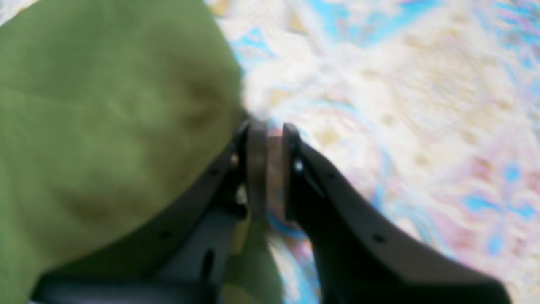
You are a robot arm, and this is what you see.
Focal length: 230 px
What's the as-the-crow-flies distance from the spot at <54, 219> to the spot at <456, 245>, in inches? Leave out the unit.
9.3
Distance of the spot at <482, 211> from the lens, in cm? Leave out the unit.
14.1
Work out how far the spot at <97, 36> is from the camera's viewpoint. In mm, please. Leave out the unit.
141
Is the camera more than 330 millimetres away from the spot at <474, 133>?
No.
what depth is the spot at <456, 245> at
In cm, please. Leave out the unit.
14.1
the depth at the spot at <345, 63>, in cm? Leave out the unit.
14.0
